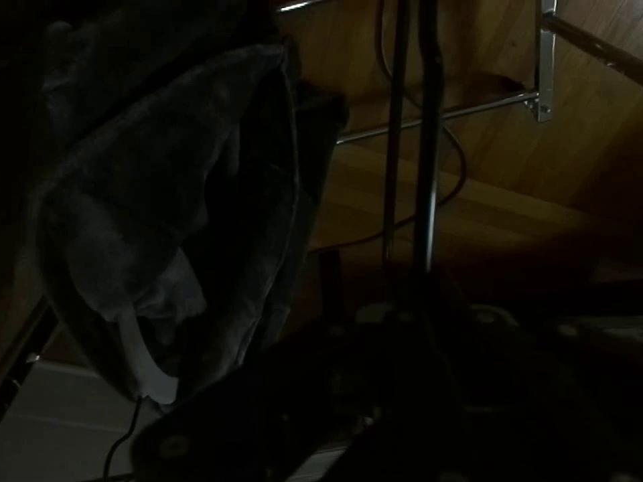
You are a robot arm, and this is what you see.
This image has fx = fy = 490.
Find the real distance, not the image one, between the spot at 531,87 and the spot at 24,409. Round it. Write numbers in words.
one hundred forty-six centimetres
Find the real distance, not the image one, between the spot at 43,227 and the spot at 142,147. Round it. Write numbers in words.
nine centimetres
Find the real distance, not the image one, between the spot at 564,244 and the spot at 90,133. Round it. Write numbers in words.
one hundred twenty-one centimetres
Depth to the spot at 90,133, please. Round it. Write numbers in words.
thirty-two centimetres
The spot at 24,409 and the spot at 142,147: which of them is farther from the lens?
the spot at 24,409
Which one is farther, camera-wise: the spot at 108,212 or the spot at 531,87?
the spot at 531,87
When you look at this picture and think about how far things are from the camera, which would you say is nearer, the spot at 43,227 or the spot at 564,244?
the spot at 43,227
